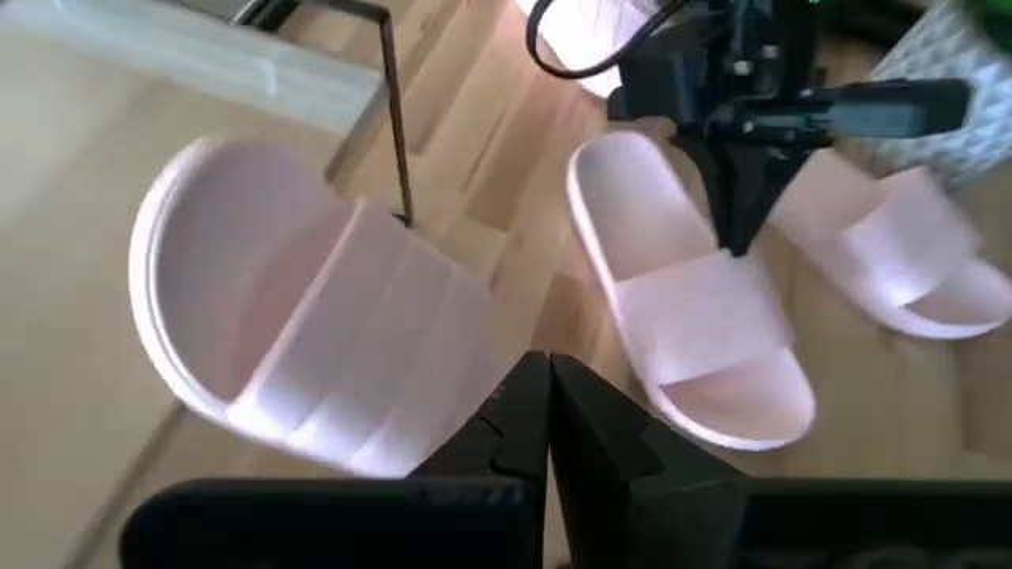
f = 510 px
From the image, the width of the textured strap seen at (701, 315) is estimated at 6.6 centimeters.
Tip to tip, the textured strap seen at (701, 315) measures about 9.7 centimeters.
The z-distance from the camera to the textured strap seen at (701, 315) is 30.6 centimeters.
